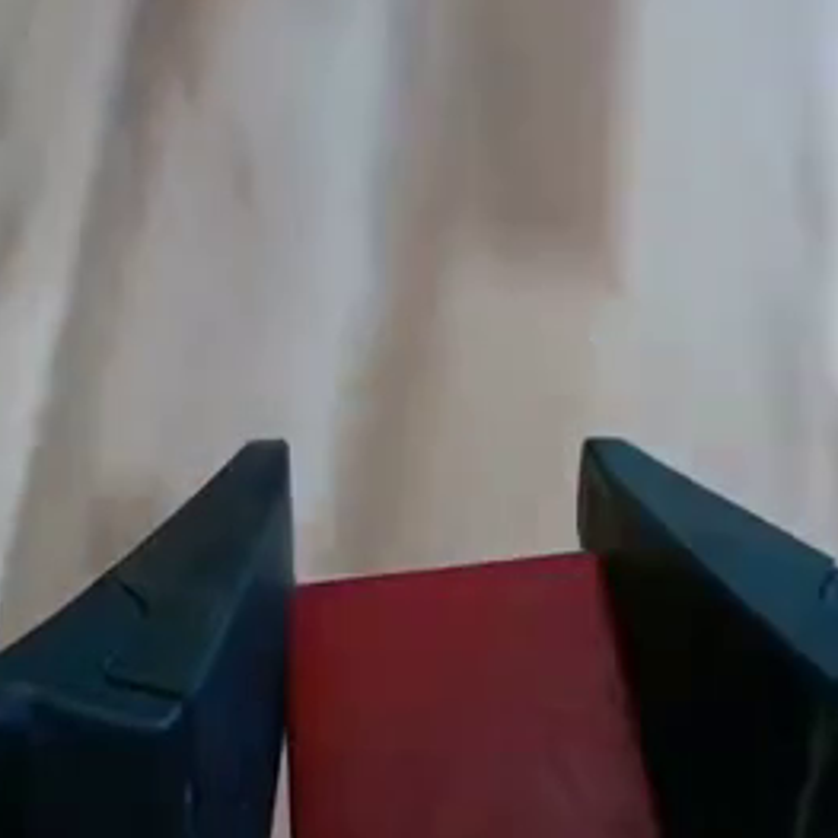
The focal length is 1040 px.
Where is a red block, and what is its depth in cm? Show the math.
Location: (438, 708)
Edge pixels: (291, 727), (635, 716)
Size in the image = √((635 − 291)² + (727 − 716)²) = 344 px
Real size ≈ 2.6 cm
Distance from the camera = focal length × real size / size in the image = 1040 × 2.6 / 344 = 7.9 cm
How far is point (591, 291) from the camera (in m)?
0.172
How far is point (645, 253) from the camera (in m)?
0.176
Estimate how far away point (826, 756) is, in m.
0.060
